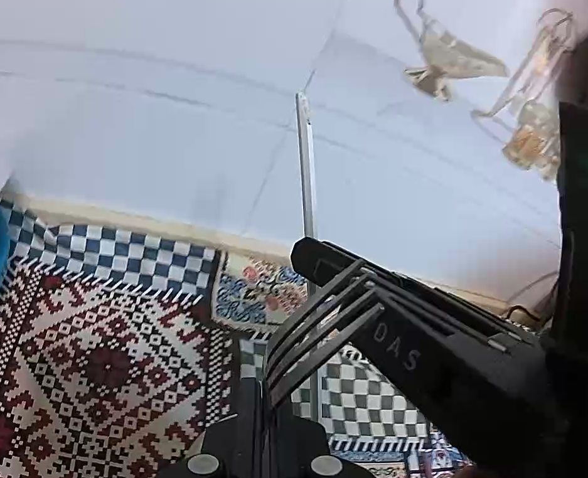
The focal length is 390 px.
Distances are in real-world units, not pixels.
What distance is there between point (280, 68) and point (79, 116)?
0.560 feet

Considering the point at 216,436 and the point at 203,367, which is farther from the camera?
the point at 203,367

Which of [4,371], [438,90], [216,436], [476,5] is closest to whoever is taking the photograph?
[216,436]

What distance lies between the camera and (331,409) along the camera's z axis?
1.083ft

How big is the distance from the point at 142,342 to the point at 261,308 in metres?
0.126

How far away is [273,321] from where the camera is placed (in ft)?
1.239

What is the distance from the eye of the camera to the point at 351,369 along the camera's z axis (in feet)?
1.211

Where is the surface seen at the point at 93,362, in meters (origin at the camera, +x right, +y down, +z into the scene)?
(-0.162, 0.096, 0.271)

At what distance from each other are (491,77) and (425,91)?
71mm

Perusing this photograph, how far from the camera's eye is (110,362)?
278 millimetres

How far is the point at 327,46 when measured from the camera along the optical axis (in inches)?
10.96

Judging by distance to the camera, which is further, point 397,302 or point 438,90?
point 438,90

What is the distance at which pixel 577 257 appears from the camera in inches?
3.08

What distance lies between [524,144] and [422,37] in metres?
0.173

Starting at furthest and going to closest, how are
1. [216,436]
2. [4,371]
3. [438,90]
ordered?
[438,90] > [4,371] > [216,436]

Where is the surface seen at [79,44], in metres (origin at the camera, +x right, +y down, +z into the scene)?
(-0.161, -0.159, 0.240)

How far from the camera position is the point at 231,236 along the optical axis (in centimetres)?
39.0

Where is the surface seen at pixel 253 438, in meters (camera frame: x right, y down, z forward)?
(-0.010, 0.050, 0.087)

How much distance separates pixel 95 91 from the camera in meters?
0.269

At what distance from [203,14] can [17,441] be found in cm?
34.0

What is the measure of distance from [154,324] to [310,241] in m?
0.206

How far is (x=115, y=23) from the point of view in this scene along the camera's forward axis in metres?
0.237

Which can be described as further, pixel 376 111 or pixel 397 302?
pixel 376 111
